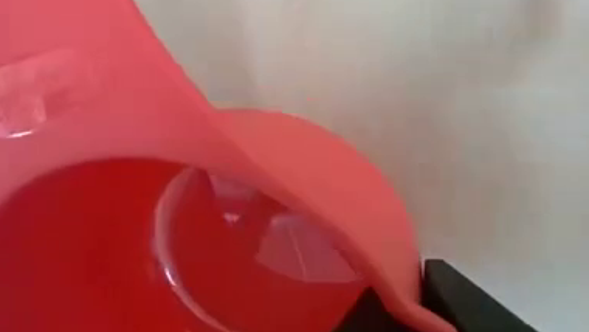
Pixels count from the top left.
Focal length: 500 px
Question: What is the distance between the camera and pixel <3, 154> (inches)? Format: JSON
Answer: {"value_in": 4.9}

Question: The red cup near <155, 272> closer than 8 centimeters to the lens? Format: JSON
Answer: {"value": false}

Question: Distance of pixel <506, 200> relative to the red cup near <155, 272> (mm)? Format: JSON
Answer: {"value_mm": 96}

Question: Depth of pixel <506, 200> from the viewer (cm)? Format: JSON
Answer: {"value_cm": 12.3}

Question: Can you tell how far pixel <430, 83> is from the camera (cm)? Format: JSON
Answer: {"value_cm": 12.5}

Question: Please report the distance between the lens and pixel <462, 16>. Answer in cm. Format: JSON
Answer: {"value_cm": 12.0}

